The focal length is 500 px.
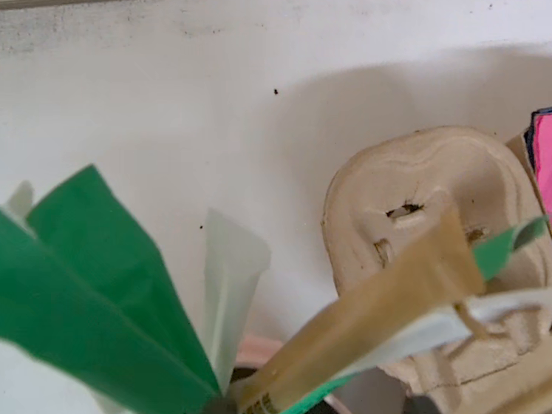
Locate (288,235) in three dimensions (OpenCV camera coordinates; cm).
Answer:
(0.9, 1.4, 28.5)

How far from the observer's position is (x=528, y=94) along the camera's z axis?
1.000 ft

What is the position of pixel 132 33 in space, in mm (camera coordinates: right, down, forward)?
(-87, -102, 306)

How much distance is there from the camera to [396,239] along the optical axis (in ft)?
0.866

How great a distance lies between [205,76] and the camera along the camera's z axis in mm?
303

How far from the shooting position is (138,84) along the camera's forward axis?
0.300m

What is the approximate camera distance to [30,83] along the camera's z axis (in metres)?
0.299

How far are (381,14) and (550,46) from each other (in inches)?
4.69

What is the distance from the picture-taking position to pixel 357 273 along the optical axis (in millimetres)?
224

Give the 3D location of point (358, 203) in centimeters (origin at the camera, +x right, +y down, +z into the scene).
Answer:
(4.0, -0.2, 23.3)

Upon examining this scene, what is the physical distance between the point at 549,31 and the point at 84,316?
34.5cm

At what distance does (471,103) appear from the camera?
303 mm

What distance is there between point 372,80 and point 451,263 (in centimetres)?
24.7

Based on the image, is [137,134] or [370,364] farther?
[137,134]

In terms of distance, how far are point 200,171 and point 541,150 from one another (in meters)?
0.186

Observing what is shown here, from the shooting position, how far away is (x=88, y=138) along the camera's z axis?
0.965ft

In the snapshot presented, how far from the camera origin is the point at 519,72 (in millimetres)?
308

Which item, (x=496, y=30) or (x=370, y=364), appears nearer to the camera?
(x=370, y=364)

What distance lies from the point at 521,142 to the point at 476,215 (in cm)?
4.2

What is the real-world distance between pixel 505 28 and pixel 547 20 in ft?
0.112
